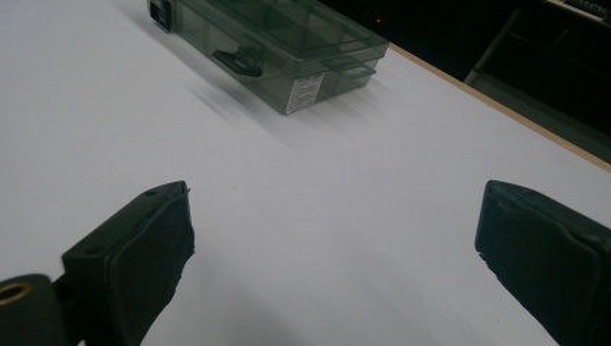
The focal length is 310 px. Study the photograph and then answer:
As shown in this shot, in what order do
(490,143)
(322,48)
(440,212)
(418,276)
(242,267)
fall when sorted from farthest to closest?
(490,143)
(322,48)
(440,212)
(418,276)
(242,267)

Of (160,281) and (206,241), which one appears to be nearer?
(160,281)

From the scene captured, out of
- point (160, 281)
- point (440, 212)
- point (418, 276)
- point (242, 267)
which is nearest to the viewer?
point (160, 281)

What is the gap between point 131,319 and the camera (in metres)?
0.061

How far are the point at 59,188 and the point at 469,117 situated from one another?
0.358 m

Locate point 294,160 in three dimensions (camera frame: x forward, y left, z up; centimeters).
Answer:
(20.7, 0.7, 0.8)

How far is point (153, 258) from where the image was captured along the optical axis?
0.069m

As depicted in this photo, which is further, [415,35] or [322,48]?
[415,35]

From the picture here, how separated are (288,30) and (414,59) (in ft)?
1.045

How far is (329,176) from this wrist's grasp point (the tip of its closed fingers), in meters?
0.093

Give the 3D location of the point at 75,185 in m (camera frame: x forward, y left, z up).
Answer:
(0.148, 0.109, -0.006)

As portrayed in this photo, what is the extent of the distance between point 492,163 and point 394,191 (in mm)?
129

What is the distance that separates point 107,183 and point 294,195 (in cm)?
9.7

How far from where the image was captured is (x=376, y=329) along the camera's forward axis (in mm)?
140

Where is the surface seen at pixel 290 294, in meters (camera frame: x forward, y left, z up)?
(0.140, 0.006, -0.054)

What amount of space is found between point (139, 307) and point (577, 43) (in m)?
1.775

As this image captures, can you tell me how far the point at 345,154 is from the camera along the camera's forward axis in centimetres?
22.8

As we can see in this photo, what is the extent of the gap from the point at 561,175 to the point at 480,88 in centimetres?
145.1

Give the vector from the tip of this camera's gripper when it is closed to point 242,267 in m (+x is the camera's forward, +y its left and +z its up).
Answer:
(0.030, 0.037, -0.036)

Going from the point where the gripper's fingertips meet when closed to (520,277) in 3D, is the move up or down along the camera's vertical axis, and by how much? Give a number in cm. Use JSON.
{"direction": "down", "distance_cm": 1.9}

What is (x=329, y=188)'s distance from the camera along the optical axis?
198mm

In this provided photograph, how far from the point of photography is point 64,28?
24.0cm

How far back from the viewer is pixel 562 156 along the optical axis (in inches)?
13.41

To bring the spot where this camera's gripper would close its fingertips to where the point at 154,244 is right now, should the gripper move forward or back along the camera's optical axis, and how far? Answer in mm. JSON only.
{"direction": "back", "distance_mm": 44}

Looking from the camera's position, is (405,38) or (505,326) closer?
(505,326)

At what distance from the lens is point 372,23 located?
6.213ft

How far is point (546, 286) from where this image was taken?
0.069 meters
